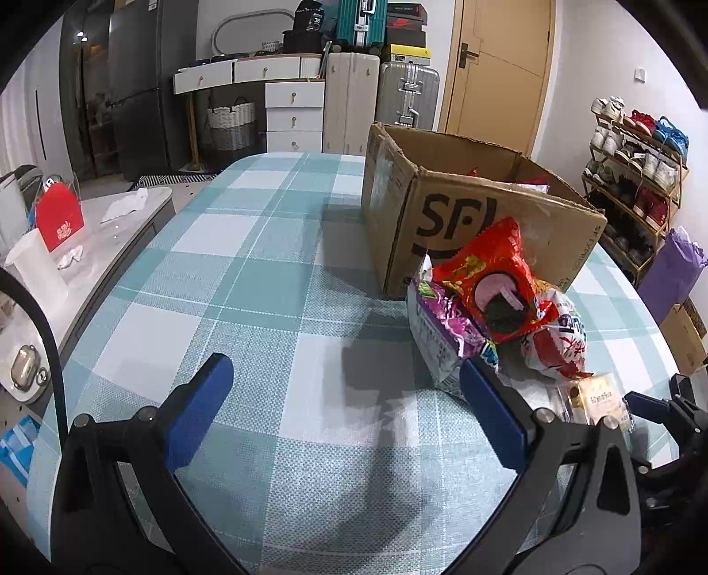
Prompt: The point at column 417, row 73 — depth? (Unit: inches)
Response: About 57.0 inches.

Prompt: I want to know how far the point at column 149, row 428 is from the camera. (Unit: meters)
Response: About 0.052 meters.

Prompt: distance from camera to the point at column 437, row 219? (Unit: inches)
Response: About 7.7 inches.

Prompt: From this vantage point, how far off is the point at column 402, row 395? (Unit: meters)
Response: About 0.181 meters.

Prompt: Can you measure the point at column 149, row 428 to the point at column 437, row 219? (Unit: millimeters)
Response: About 208 millimeters.

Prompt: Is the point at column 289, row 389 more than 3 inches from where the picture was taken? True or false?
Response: True.

